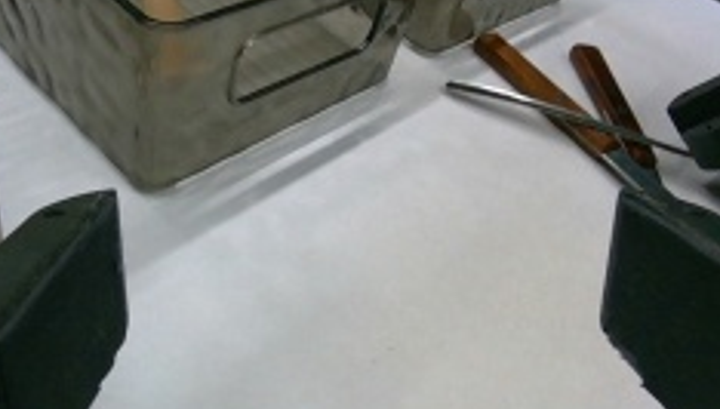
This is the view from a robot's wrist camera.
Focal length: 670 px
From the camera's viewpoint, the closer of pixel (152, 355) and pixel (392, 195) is pixel (152, 355).
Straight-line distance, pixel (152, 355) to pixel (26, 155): 9.9 cm.
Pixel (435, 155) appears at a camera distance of 30.9 cm.
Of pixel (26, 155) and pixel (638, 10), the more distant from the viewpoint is pixel (638, 10).
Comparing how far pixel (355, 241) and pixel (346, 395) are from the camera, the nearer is pixel (346, 395).
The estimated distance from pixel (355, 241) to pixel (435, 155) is 7.1 cm.
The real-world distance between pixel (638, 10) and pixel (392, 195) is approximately 29.0 cm.
